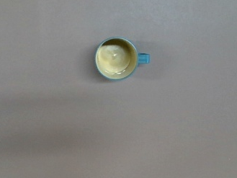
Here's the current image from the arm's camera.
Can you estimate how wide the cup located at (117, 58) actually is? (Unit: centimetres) My estimate is 9.4 cm.
